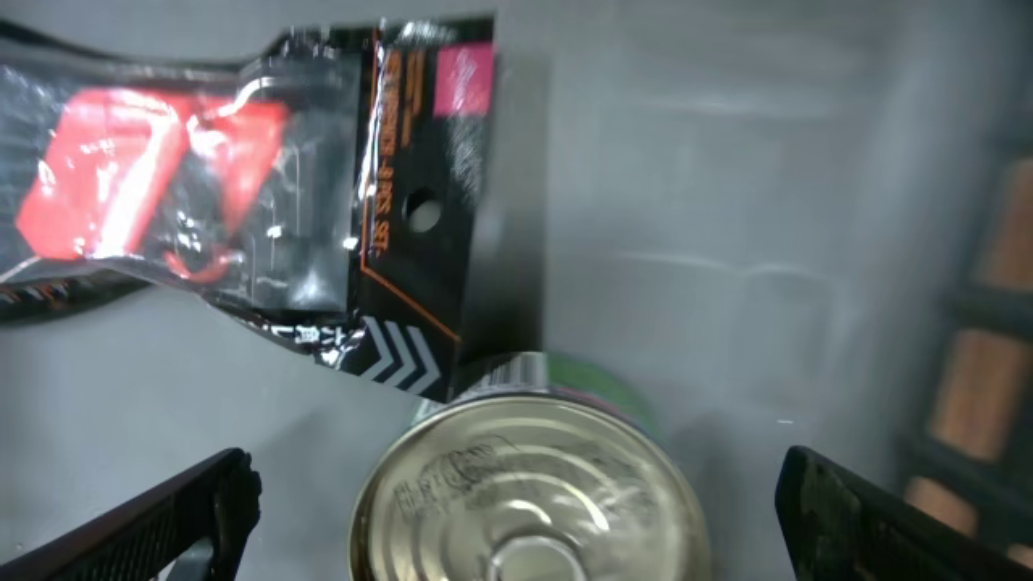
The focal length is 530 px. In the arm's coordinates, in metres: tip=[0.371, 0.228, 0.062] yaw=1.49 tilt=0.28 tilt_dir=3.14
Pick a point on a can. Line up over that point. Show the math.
Can: at (525, 489)
Going straight down, the gripper lands at: (514, 438)
Error right in the image ≈ 0.002 m
Error up in the image ≈ -0.013 m
Image right, in the arm's axes = (cos(yaw), sin(yaw)) = (cos(1.49), sin(1.49)) = (0.081, 0.997)
Image up, in the arm's axes = (-sin(yaw), cos(yaw)) = (-0.997, 0.081)
Move = error right * image right + error up * image up = 0.002 * (0.081, 0.997) + (-0.013) * (-0.997, 0.081) = (0.013, 0.001) m
Goal = tip + move = (0.371, 0.228) + (0.013, 0.001) = (0.384, 0.229) m
Distance to move = sqrt(0.013^2 + 0.001^2) = 0.013 m
Already lined up (within 0.02 m)? 0.013 < 0.02, so yes
